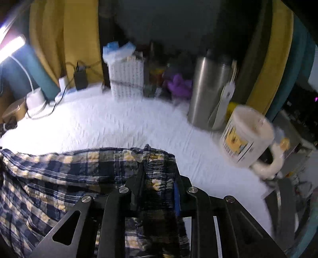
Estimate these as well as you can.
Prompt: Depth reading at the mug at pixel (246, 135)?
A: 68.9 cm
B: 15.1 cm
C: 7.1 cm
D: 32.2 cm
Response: B

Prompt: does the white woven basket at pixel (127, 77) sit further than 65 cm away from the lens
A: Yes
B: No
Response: B

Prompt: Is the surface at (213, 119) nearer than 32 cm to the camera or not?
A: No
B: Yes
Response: B

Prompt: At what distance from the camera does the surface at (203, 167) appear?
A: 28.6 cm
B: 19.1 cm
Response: B

